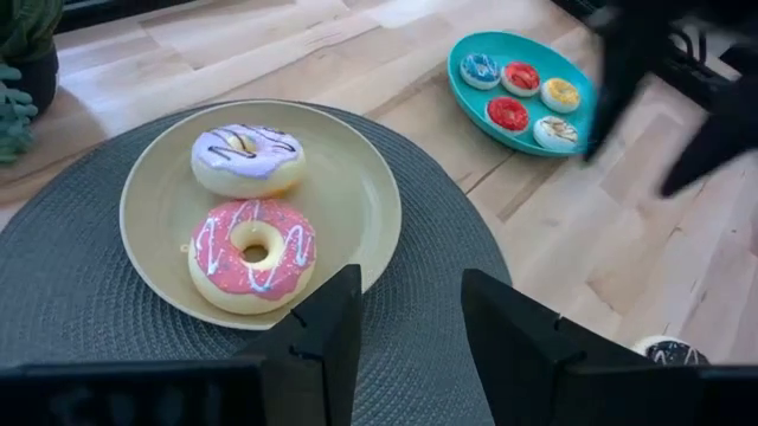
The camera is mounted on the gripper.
Prompt: If the robot kept only the right half of the image, would the part of the teal plate seen at (506, 46) still be visible?
Response: Yes

Prompt: Which image direction, right or left, takes a centred tool toward the teal plate seen at (506, 46)?
Response: Right

